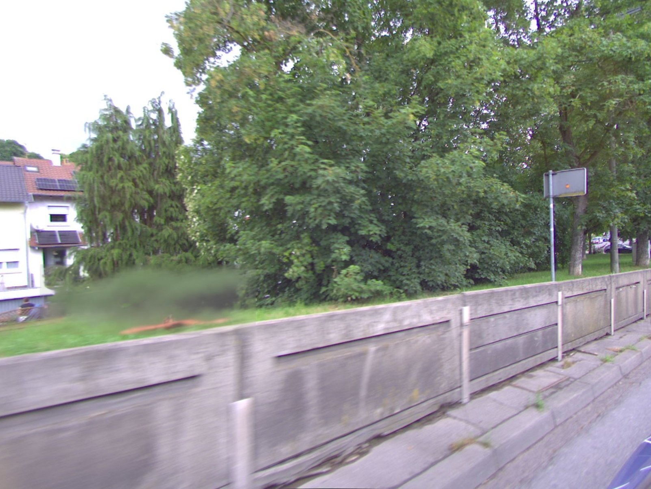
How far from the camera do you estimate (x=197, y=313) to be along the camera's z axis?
15.6m

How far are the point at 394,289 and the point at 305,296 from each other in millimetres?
2203

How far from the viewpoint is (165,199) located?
18.8m

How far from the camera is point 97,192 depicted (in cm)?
1606

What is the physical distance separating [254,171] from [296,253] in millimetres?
1719

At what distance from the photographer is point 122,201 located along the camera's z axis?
1714 centimetres

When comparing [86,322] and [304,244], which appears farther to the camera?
[86,322]

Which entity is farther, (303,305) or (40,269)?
(40,269)

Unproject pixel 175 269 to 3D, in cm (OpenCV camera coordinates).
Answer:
(-579, 92, 1580)

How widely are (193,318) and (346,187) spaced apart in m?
10.5

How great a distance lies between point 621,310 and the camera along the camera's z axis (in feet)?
21.2

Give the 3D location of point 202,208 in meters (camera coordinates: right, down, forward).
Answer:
(-3.37, -0.95, 11.17)

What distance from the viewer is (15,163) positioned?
28670mm

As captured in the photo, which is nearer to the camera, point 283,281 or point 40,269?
point 283,281

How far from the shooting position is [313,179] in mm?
7278

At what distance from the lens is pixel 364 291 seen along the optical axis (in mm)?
7694

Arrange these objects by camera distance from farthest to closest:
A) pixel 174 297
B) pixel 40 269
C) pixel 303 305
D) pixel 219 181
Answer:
pixel 40 269, pixel 174 297, pixel 219 181, pixel 303 305

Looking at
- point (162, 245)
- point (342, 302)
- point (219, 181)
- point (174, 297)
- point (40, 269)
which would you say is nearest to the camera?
point (342, 302)

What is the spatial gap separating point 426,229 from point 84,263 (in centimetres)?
1519

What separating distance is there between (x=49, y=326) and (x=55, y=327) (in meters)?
0.24

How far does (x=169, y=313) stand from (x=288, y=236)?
825 cm

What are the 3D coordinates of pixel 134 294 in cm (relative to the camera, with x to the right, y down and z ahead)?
(-645, 164, 1383)

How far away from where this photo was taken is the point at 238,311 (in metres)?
10.6
